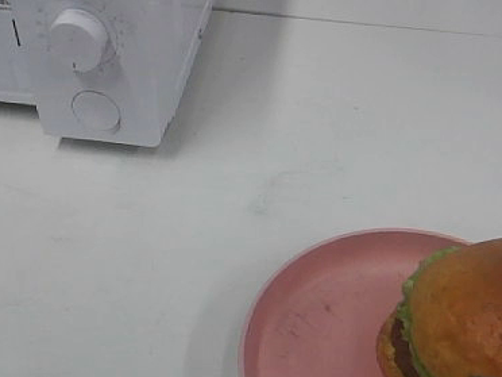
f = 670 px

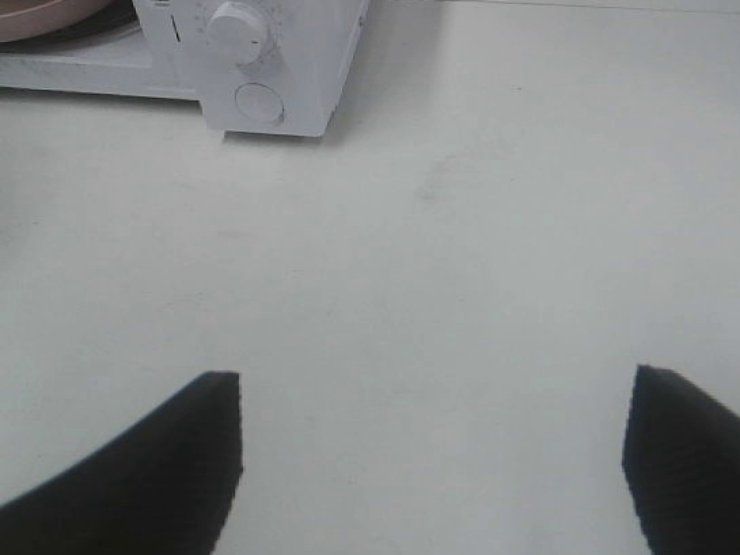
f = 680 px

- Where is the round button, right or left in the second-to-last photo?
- Left
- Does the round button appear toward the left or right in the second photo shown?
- Left
